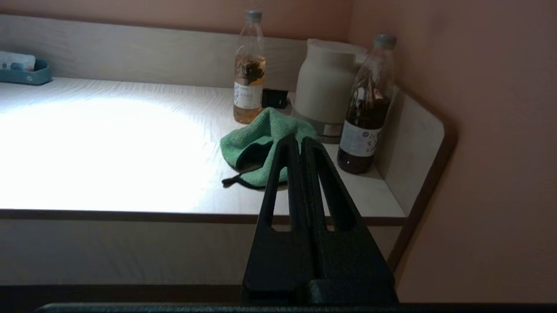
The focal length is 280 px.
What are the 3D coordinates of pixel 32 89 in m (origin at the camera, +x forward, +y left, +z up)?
(0.680, 0.602, 0.170)

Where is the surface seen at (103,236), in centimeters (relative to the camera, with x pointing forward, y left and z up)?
(39.6, 24.9, -11.0)

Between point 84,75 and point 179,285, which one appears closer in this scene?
point 179,285

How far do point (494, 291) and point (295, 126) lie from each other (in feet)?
1.093

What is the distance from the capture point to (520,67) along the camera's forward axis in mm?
274

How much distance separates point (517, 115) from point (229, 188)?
14.45 inches

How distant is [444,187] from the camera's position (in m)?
0.375

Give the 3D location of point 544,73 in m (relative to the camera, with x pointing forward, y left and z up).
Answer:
(0.253, -0.242, 0.078)

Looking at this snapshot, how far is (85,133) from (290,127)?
1.293ft

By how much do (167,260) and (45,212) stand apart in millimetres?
173

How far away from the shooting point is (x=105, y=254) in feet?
1.360

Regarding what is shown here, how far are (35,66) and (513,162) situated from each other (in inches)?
38.99

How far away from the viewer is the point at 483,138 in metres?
0.315

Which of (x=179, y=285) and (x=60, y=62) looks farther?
(x=60, y=62)

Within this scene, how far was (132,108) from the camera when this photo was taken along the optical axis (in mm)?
642

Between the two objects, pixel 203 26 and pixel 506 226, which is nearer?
pixel 506 226

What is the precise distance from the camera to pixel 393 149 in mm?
461

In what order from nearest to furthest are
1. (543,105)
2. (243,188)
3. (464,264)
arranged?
(543,105) → (464,264) → (243,188)

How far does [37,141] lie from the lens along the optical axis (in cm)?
49.0

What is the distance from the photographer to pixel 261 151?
1.572 ft

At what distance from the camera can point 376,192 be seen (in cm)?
46.3

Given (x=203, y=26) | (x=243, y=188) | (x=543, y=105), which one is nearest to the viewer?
(x=543, y=105)

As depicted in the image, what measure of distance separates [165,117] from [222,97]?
17.5 centimetres
